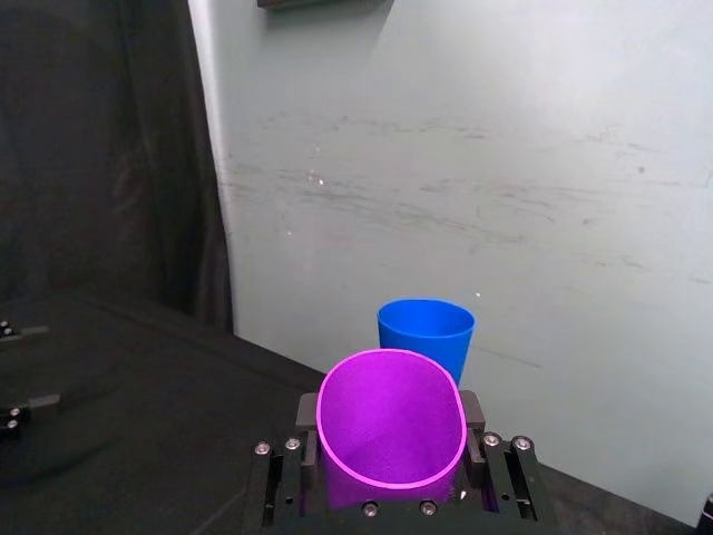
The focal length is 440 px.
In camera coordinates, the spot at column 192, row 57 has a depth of 86.3 cm.
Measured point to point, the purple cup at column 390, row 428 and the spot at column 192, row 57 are 90.6 cm apart.
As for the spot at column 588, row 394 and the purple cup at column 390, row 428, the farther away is the spot at column 588, row 394.
